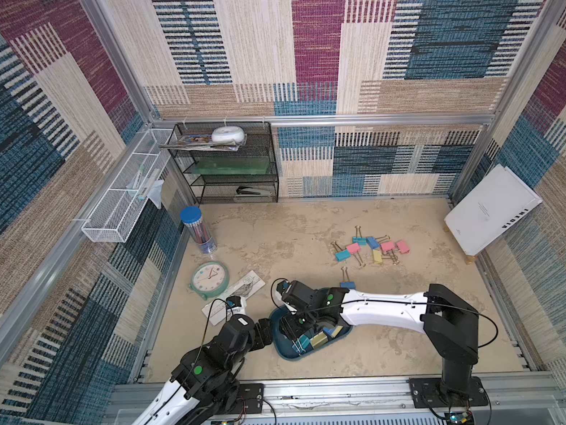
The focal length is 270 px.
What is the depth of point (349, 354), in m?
0.830
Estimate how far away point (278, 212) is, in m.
1.188
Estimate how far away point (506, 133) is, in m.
0.934
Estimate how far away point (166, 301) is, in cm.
94.4
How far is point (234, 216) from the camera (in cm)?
117.5
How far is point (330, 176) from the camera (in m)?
1.188
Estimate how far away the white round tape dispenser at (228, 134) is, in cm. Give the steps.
Opposite edges: (212, 134), (245, 134)
True size ≈ 10.9 cm
Size in pixels = 245 - 212 = 33 px
Distance = focal length * true size / size in pixels = 270 * 10.9 / 33 = 89.2 cm
